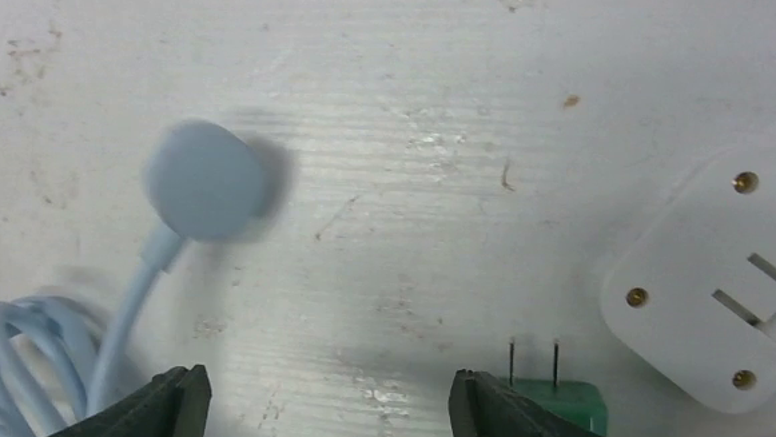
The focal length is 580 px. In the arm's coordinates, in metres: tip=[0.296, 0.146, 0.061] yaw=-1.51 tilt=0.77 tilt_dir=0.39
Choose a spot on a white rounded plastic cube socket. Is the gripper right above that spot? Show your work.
White rounded plastic cube socket: at (756, 273)
Where the gripper would land: (377, 334)
Gap right in the picture: about 0.108 m
Gap up in the picture: about 0.026 m
Picture right, in the arm's axes = (cos(yaw), sin(yaw)) = (cos(-1.51), sin(-1.51)) = (0.061, -0.998)
Picture up, in the arm's axes = (-sin(yaw), cos(yaw)) = (0.998, 0.061)
Move = gap right * picture right + gap up * picture up = 0.108 * (0.061, -0.998) + 0.026 * (0.998, 0.061) = (0.033, -0.106) m
New position = tip + move = (0.296, 0.146) + (0.033, -0.106) = (0.329, 0.040) m
Distance to move = sqrt(0.033^2 + (-0.106)^2) = 0.111 m
Lined up (within 0.02 m)? 0.111 >= 0.02, so no
